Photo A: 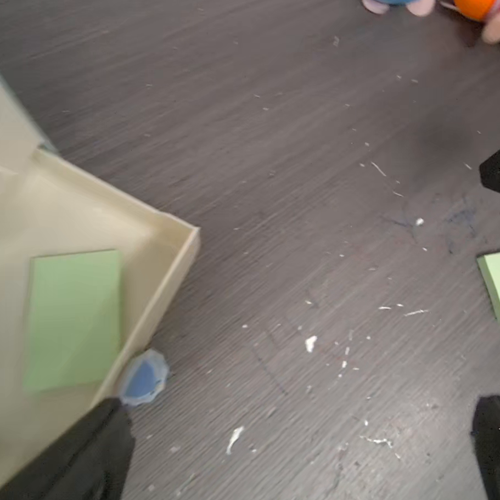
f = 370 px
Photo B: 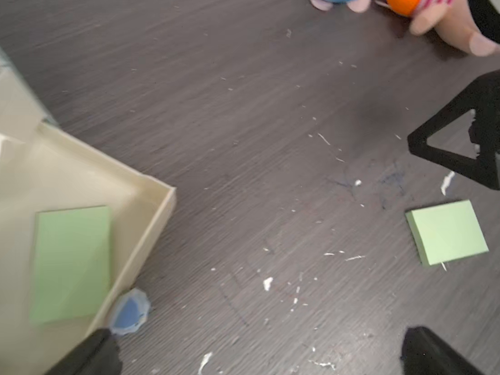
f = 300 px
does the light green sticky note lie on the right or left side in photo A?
left
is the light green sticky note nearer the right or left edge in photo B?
left
